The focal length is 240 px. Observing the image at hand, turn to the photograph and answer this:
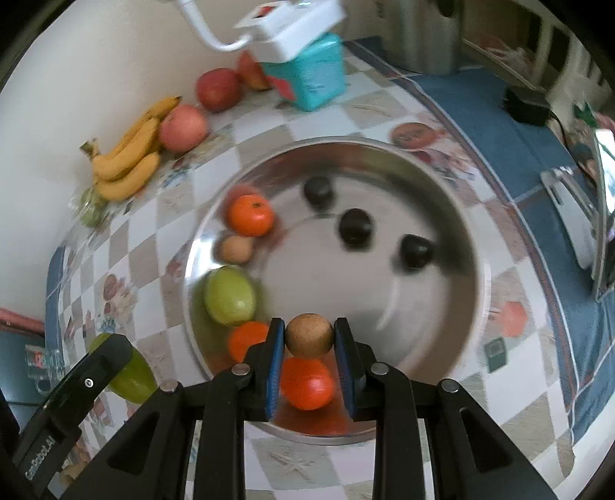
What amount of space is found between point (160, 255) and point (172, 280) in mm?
41

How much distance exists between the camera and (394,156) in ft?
0.525

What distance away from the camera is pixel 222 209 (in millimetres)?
195

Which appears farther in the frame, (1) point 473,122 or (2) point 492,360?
(1) point 473,122

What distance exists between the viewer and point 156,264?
0.237 m

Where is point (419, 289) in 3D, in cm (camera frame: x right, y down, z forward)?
(8.3, 1.9, 15.8)

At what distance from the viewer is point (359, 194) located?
0.622 feet

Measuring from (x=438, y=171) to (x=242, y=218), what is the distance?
17.6cm

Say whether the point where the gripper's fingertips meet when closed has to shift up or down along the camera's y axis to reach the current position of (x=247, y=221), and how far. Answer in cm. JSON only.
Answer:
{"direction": "up", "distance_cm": 7.1}

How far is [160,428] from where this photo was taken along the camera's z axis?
44 millimetres

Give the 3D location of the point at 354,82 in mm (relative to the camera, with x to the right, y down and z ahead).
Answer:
(63, -236, 236)

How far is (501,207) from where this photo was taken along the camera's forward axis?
15.2 centimetres

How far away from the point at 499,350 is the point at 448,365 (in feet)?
0.199

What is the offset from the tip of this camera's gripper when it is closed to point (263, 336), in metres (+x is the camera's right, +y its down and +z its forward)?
(-0.031, 0.013, 0.027)

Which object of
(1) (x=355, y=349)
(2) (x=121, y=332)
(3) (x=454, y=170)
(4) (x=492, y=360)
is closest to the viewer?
(1) (x=355, y=349)

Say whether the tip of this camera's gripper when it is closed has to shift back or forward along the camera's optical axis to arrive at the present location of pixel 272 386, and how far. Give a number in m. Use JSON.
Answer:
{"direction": "back", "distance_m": 0.056}

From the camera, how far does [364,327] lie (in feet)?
0.536

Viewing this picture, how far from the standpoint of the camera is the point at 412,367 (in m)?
0.142

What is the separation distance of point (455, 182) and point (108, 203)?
0.551 m

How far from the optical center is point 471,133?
0.580 ft

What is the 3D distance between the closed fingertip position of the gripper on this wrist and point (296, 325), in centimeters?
2.0

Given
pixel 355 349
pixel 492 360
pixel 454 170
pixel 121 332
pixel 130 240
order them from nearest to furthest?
pixel 355 349, pixel 492 360, pixel 454 170, pixel 121 332, pixel 130 240

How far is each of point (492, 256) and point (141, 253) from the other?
37.7 cm

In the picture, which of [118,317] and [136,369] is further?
[118,317]

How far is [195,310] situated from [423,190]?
0.668 feet

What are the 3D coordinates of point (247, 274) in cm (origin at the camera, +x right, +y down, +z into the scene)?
(-5.1, 0.9, 20.0)

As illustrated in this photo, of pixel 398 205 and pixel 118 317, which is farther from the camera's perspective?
pixel 118 317
